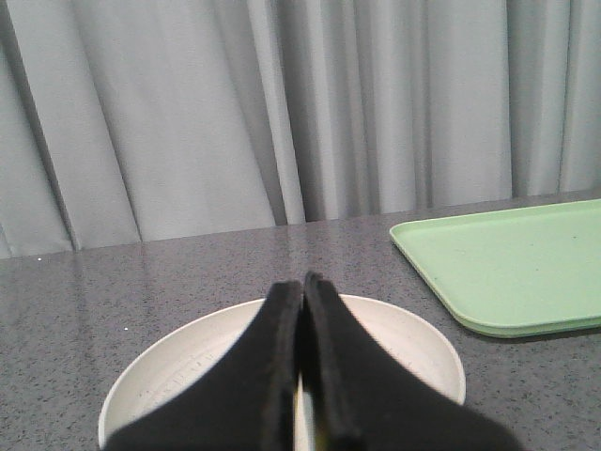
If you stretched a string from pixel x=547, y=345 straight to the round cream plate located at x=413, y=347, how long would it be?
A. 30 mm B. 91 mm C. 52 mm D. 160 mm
B
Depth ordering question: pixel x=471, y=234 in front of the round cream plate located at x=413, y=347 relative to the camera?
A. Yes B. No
B
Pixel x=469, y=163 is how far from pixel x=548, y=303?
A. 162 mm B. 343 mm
B
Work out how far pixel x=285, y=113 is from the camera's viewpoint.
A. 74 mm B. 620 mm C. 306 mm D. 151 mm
B
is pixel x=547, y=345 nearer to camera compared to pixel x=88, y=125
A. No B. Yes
B
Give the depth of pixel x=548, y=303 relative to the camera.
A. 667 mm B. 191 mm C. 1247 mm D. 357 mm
D
